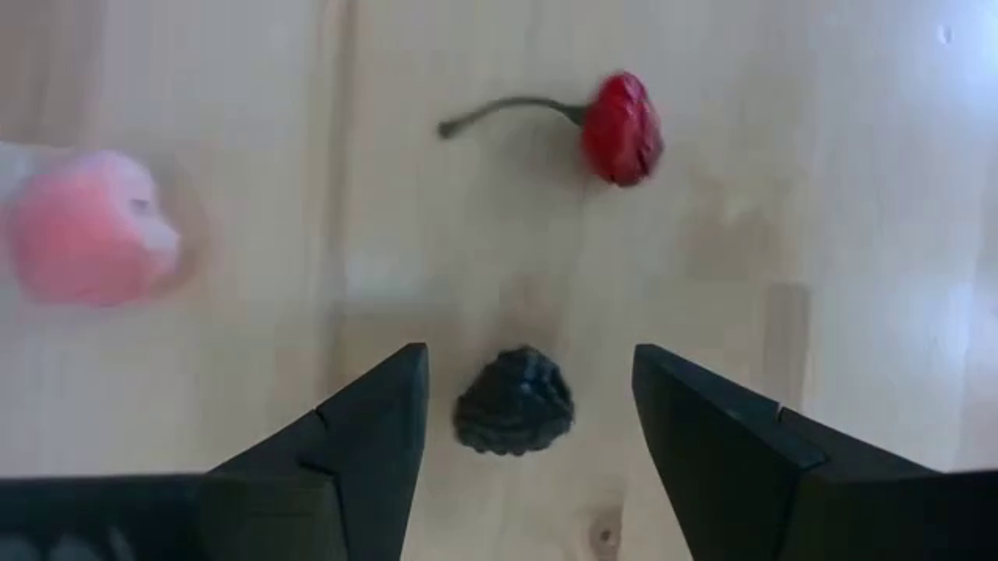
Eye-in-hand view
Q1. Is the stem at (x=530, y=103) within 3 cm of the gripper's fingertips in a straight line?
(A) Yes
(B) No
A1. (B) No

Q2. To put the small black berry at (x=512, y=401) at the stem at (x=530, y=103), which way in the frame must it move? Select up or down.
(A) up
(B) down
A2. (A) up

